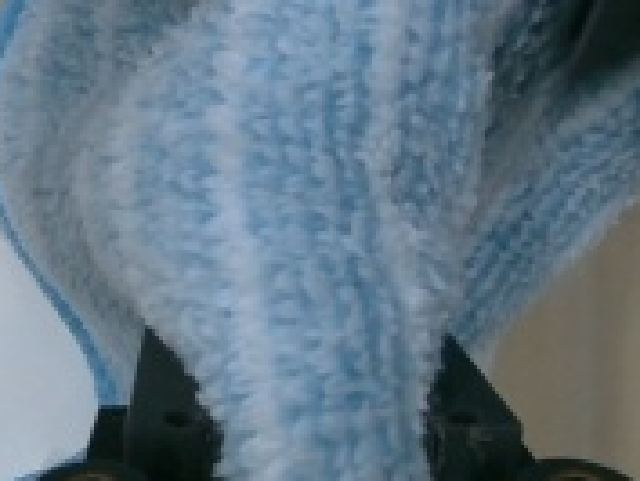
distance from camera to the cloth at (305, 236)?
3 inches
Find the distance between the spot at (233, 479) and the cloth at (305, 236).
1 inch
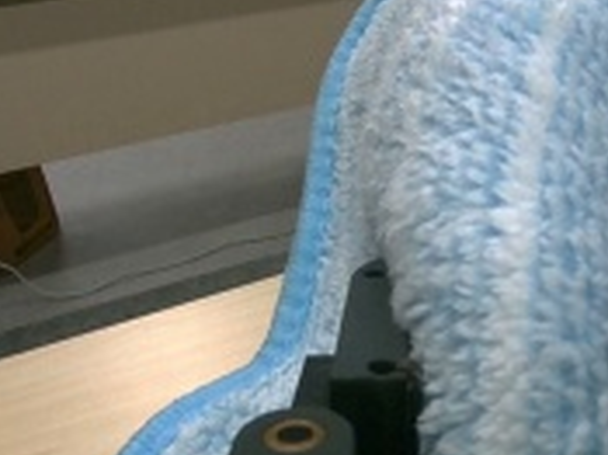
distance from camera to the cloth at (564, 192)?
3 inches
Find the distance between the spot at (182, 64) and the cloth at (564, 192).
65 inches
